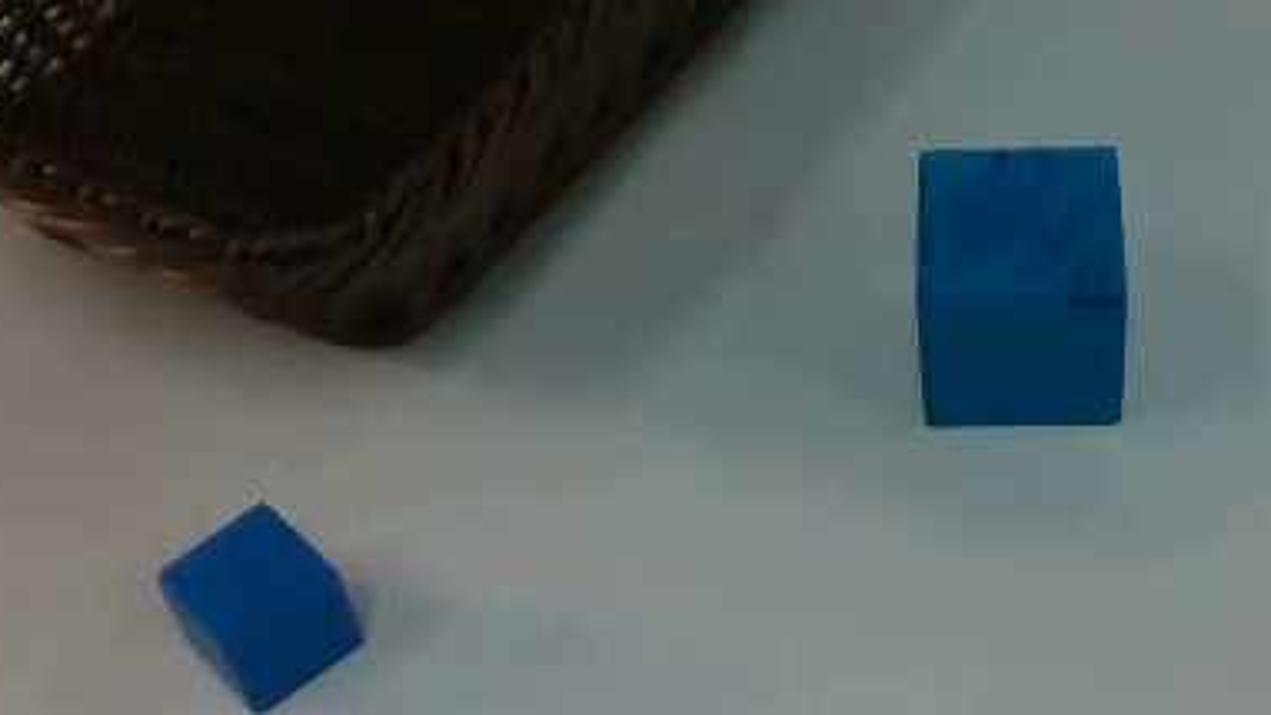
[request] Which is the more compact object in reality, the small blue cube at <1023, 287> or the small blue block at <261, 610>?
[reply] small blue block
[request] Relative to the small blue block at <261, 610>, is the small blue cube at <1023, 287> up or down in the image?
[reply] up
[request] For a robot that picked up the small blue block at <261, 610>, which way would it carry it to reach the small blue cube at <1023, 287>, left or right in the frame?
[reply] right
